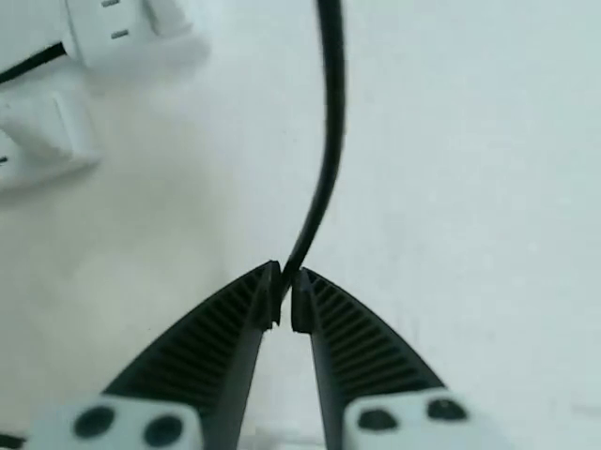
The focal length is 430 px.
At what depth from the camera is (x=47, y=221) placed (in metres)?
0.193

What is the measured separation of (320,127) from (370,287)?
0.243 ft

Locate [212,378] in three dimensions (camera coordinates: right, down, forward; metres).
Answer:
(-0.017, 0.032, 0.087)

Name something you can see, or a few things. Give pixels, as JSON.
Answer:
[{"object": "smooth glossy cable", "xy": [329, 140]}]

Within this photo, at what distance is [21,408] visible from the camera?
20.6cm

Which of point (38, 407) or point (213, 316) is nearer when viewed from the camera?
point (213, 316)

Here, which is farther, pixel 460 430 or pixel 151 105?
pixel 151 105

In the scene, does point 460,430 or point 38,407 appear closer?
point 460,430

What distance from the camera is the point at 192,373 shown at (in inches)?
3.43

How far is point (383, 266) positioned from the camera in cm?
18.9

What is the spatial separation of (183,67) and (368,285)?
0.123m

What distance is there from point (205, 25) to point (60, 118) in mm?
75

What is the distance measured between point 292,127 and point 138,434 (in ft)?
0.450

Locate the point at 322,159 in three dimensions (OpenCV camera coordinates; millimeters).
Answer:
(12, -26, 184)

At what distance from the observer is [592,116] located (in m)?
0.177

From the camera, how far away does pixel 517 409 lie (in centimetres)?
19.5

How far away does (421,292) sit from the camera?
19.0cm

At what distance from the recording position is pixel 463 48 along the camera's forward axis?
6.93 inches
